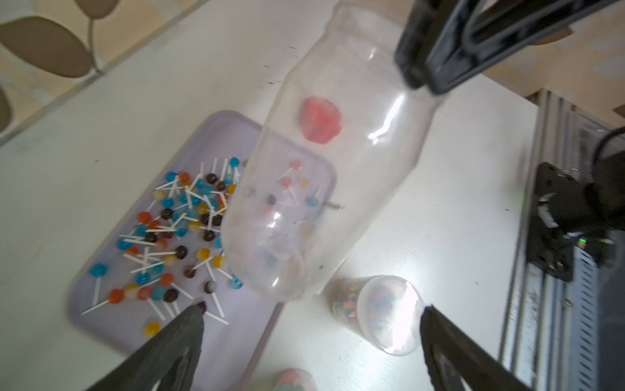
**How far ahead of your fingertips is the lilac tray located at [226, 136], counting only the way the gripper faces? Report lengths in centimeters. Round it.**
28 cm ahead.

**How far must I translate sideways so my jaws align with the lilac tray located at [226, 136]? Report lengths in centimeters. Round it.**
Just about 13 cm to the left.

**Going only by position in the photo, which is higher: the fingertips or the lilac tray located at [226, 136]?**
The lilac tray located at [226, 136] is higher in the photo.

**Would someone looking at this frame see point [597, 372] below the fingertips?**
Yes.

